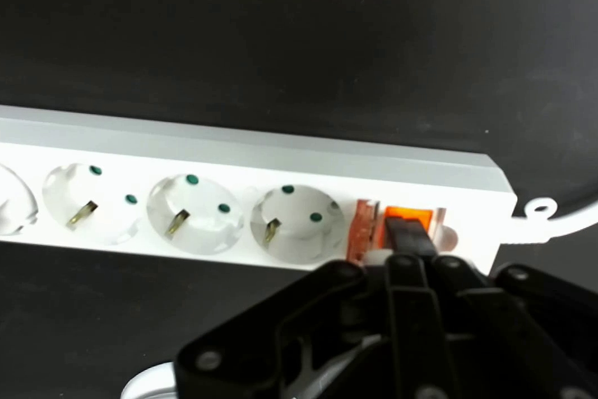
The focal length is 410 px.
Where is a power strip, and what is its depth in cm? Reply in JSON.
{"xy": [145, 168], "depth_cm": 16.0}
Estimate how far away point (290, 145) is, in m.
0.180
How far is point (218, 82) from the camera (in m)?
0.179
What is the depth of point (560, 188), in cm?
20.0
